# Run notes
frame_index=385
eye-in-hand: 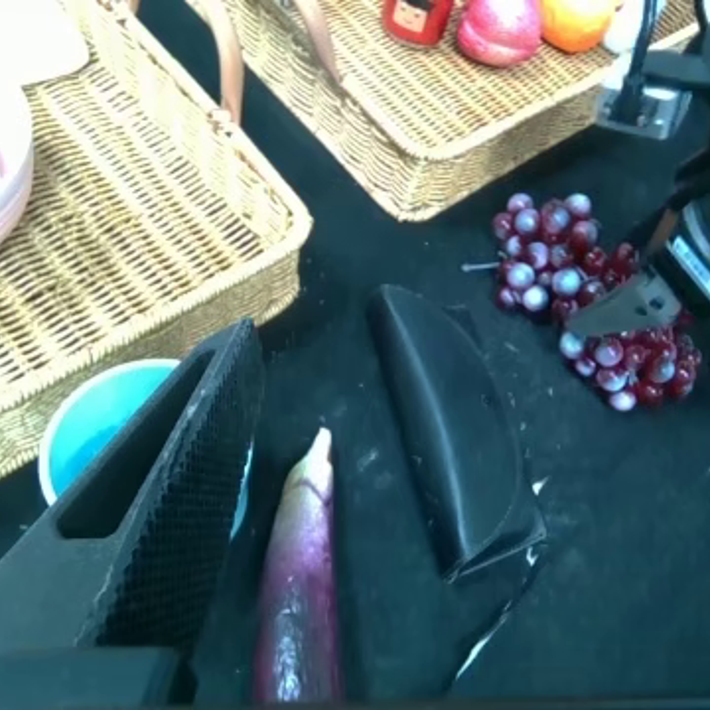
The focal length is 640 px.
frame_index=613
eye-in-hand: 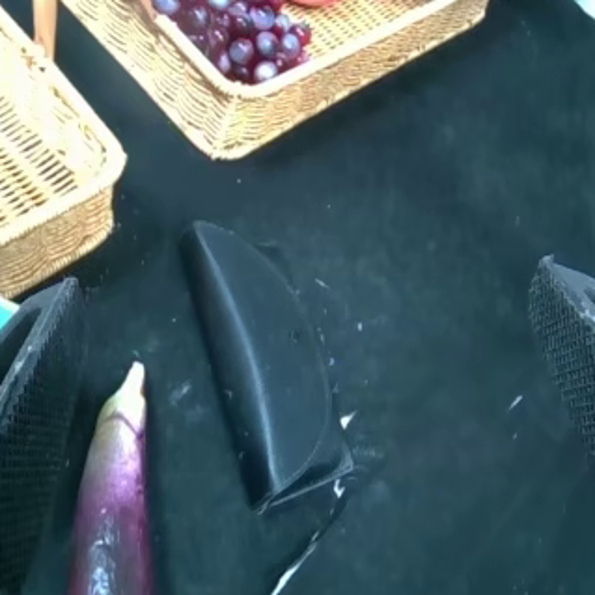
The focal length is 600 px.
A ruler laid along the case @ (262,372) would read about 16.6 centimetres.
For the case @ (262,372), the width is 6.9 centimetres.
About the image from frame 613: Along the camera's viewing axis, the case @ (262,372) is 34.5 centimetres out.
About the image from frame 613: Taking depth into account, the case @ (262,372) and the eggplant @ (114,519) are 11.2 centimetres apart.
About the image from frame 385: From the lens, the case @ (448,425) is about 36.1 centimetres away.
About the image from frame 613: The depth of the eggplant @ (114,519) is 28.7 centimetres.
